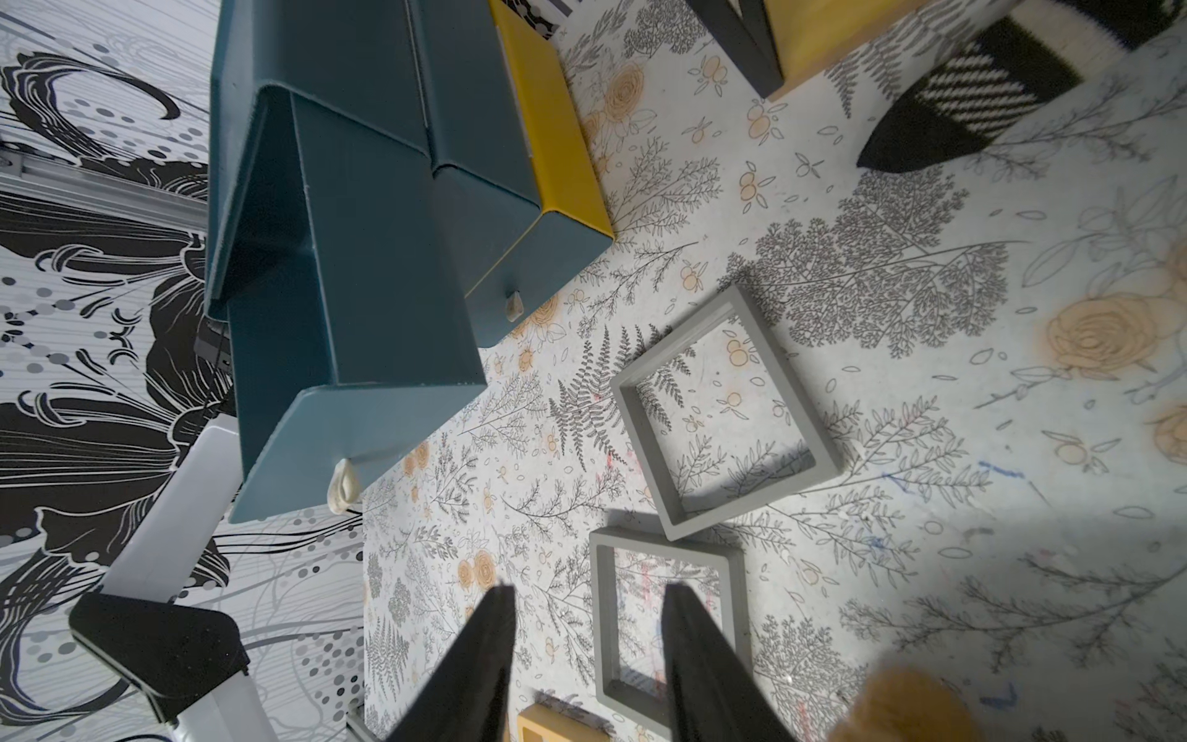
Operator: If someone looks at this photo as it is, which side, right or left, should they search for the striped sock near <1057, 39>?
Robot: right
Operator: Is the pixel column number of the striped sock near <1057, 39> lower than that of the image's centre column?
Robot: no
